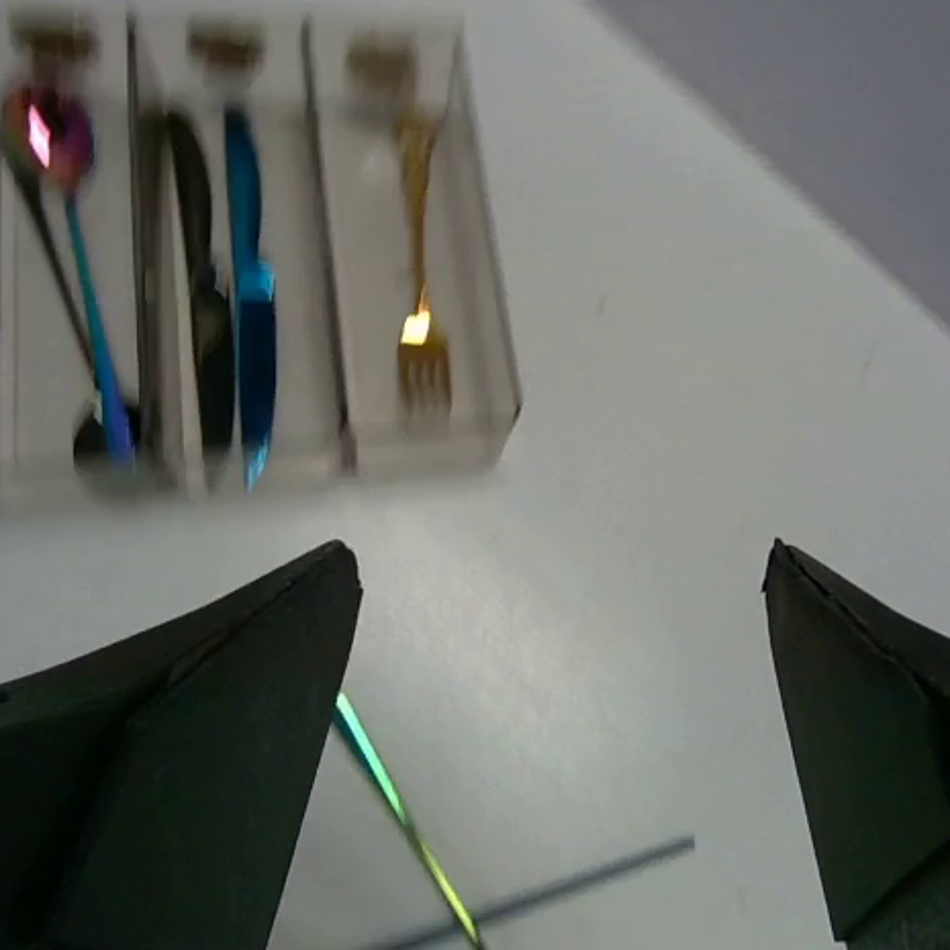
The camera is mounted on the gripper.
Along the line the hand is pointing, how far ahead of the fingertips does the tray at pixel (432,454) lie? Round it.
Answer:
20 cm
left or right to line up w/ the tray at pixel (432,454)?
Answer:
left
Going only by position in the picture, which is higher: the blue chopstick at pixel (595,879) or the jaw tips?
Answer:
the jaw tips
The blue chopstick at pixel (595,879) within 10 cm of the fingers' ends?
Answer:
no
